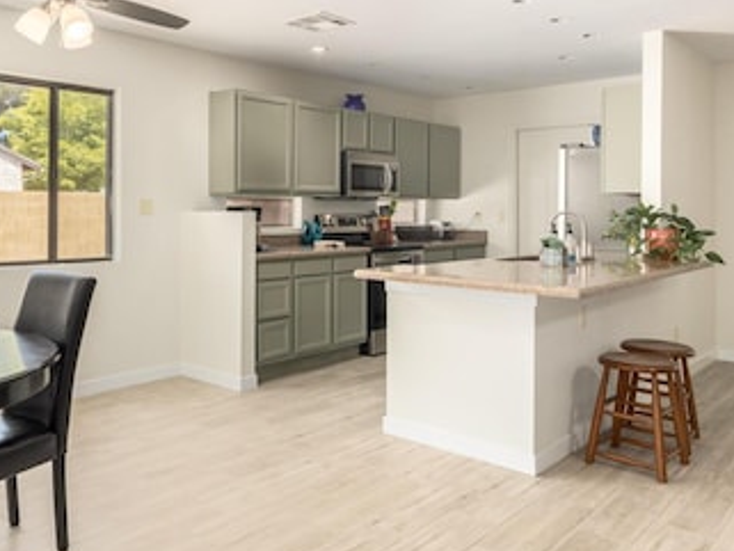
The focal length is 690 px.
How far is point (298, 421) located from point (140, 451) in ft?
3.15

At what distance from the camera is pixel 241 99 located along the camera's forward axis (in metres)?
5.02

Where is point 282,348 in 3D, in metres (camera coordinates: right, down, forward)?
(-0.63, 0.51, 5.09)

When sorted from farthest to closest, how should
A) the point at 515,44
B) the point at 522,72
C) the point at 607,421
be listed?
the point at 522,72, the point at 515,44, the point at 607,421

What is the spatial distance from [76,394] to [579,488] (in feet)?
9.91

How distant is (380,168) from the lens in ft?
20.8

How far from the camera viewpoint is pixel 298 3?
3.91 meters

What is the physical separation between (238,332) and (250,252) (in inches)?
21.7

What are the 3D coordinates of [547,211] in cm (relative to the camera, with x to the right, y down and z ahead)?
(173, -66, 704)

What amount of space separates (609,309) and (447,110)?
4005 mm

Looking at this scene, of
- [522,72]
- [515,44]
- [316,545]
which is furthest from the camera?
[522,72]

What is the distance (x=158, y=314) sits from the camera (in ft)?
16.3

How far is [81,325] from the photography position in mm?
2602

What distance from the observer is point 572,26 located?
15.1 ft

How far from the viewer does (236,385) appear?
479 cm

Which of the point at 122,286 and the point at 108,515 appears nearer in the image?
the point at 108,515

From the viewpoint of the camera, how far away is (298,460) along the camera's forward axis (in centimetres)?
357

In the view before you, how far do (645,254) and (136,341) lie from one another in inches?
134

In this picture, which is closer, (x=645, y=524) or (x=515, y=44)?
(x=645, y=524)

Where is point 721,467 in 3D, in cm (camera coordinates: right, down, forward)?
(170, 91, 377)

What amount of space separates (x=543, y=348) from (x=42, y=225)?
3075 mm

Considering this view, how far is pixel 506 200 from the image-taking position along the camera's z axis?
7.29 m

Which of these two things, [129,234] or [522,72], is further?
[522,72]
